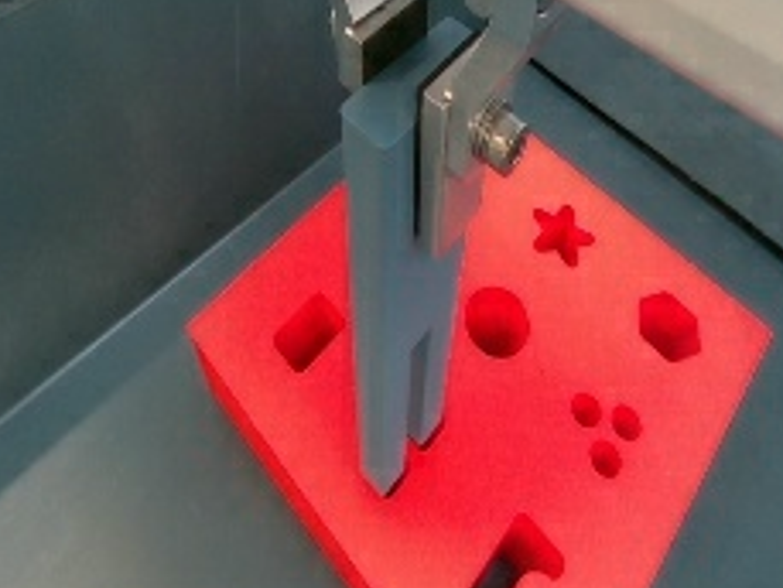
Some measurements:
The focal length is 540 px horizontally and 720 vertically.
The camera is 29 centimeters above the table.
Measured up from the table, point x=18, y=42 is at 13 centimeters.
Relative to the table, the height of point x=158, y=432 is 0 centimeters.
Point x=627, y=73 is 3 centimeters above the table.
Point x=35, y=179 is 8 centimeters above the table.
